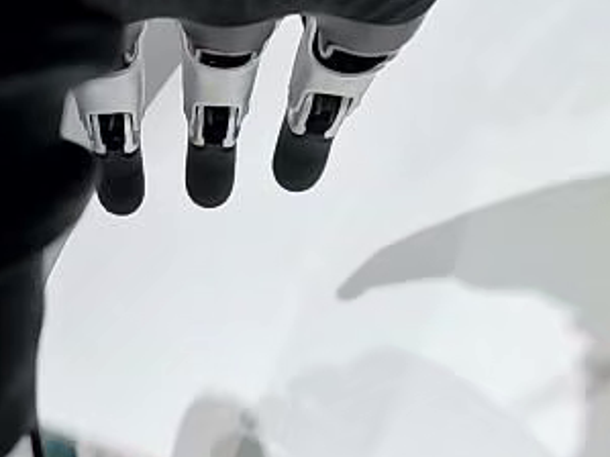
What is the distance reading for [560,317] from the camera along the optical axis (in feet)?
0.564

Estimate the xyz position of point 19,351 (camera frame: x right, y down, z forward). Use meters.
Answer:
(-0.029, 0.013, 0.058)

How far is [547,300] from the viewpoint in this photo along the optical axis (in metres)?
0.176

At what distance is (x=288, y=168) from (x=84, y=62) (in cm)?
9.6

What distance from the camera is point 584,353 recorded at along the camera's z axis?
0.164m

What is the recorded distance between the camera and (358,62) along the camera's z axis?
0.385ft

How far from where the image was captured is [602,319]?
16.5cm

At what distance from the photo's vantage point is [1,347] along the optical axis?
55mm

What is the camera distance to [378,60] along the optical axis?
118 mm

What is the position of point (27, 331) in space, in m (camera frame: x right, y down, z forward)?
(-0.028, 0.011, 0.058)

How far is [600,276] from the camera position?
169mm

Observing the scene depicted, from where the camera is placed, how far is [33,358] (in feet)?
0.205

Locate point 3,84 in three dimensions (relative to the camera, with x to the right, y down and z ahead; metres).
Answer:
(-0.024, -0.012, 0.046)
